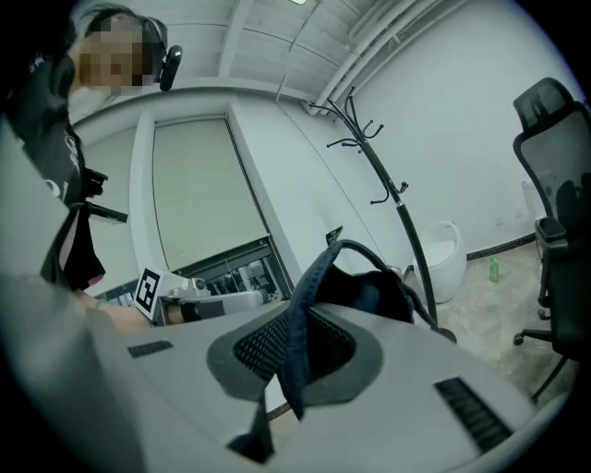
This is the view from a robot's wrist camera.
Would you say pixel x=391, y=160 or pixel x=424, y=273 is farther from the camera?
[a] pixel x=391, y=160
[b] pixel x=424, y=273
[a]
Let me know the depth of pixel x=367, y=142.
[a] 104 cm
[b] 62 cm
[b]
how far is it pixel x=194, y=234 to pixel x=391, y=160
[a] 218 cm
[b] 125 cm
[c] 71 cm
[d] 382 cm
[a]
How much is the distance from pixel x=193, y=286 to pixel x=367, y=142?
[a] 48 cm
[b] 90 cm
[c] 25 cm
[b]
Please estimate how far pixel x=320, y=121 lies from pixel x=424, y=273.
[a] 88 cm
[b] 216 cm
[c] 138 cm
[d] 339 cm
[b]
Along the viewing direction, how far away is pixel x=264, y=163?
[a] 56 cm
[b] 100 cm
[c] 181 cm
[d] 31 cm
[b]
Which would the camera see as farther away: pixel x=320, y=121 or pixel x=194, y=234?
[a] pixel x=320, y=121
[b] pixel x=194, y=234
[a]
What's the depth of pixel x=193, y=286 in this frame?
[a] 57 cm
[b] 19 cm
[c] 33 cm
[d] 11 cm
[b]
